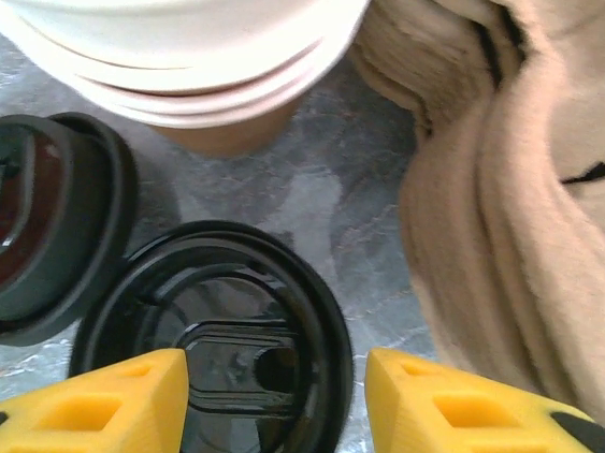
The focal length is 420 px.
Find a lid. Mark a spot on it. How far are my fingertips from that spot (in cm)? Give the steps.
Where the fingertips would meet: at (276, 366), depth ≈ 9.3 cm
Lid: at (214, 290), depth ≈ 15.4 cm
Forward = object depth - fingertip depth = 15.4 - 9.3 = 6.1 cm
Right of the fingertips ≈ -2.3 cm
Down from the fingertips ≈ -0.5 cm
Total distance = √(forward² + right² + down²) = √(6.1² + (-2.3)² + (-0.5)²) = 6.5 cm
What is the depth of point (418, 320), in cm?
18.5
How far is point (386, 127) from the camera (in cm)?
19.3
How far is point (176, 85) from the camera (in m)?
0.076
